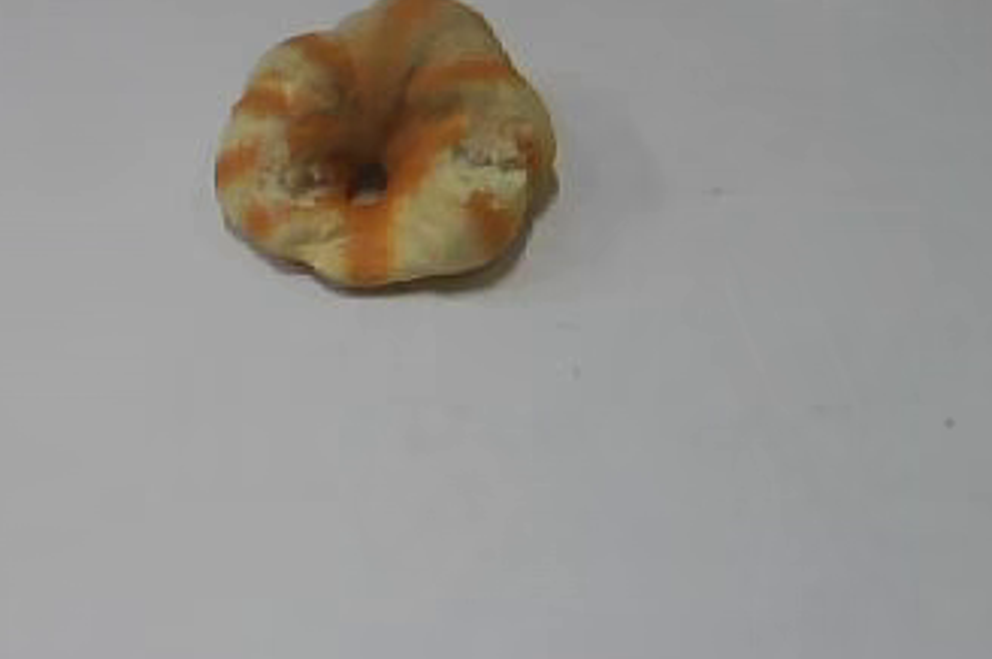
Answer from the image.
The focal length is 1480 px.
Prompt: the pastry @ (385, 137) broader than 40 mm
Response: Yes.

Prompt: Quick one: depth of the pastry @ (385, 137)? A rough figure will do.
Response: 18 in.

